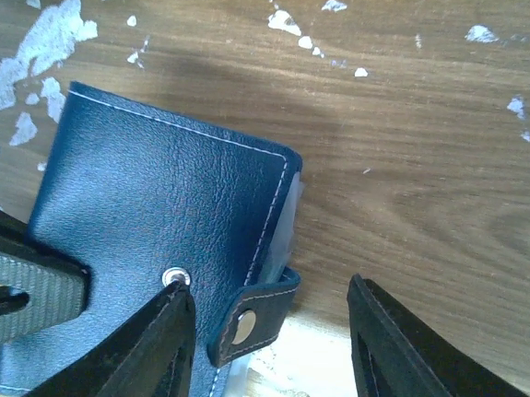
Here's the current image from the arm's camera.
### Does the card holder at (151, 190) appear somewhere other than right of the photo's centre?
yes

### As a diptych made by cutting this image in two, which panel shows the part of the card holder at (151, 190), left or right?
left

